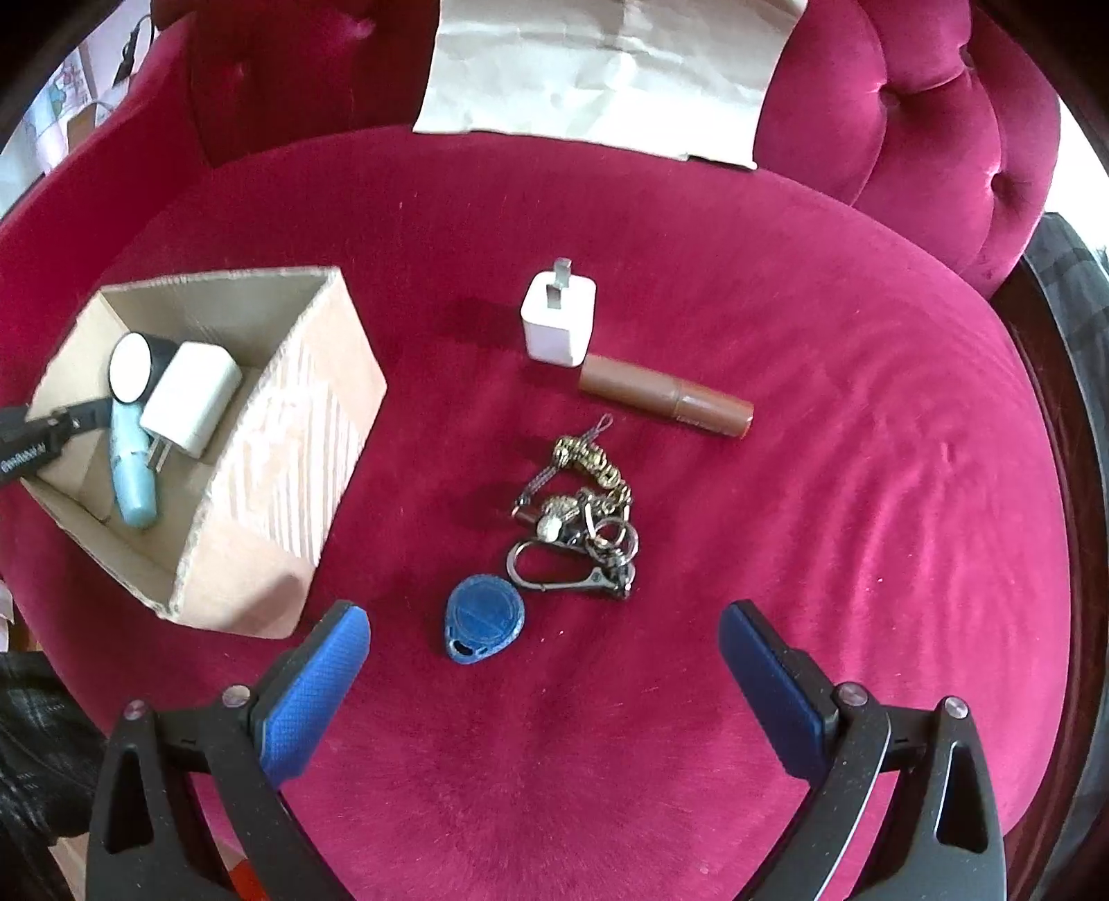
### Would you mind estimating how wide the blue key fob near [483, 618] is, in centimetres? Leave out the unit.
2.8

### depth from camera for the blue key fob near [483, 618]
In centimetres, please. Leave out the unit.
13.8

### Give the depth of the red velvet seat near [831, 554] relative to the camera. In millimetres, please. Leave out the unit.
152

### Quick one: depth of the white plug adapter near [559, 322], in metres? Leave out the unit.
0.158

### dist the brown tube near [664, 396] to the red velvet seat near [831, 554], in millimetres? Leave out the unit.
101

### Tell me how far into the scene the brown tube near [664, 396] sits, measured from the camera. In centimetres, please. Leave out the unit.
16.2

